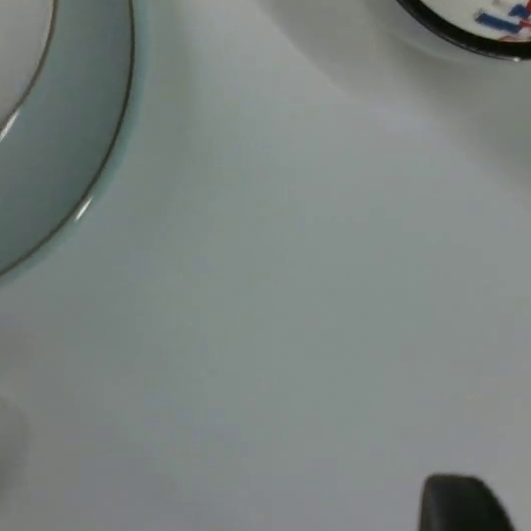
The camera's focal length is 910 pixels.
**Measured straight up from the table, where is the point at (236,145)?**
It's 0.0 cm up.

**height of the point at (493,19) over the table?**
It's 2.1 cm up.

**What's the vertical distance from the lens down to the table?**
It's 30.4 cm up.

